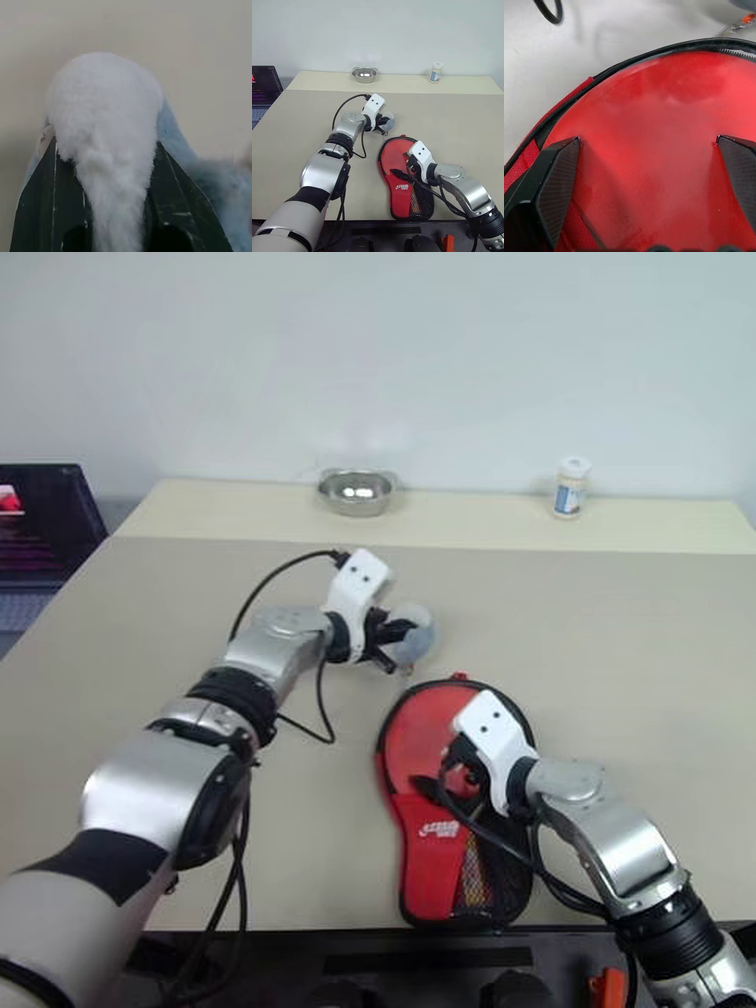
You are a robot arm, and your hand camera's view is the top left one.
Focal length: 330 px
**Question:** Looking at this photo, what's the depth of pixel (220, 173)? Answer in cm.
**Answer:** 8.2

**Question:** Guess how far pixel (76, 94) is from the lens. Answer in cm.
**Answer:** 7.6

**Question:** What is the distance between pixel (214, 202) and pixel (138, 180), measured point to point? Answer in cm.
**Answer:** 2.2

**Question:** Check whether the distance from the camera to pixel (170, 170) exceeds 20 cm. Reply YES or NO.
**Answer:** NO

**Question:** Give me the range from the camera to pixel (89, 173). Answer in cm.
**Answer:** 6.6

**Question:** How distant is pixel (170, 170) from pixel (89, 173)? Answer in cm.
**Answer:** 1.7

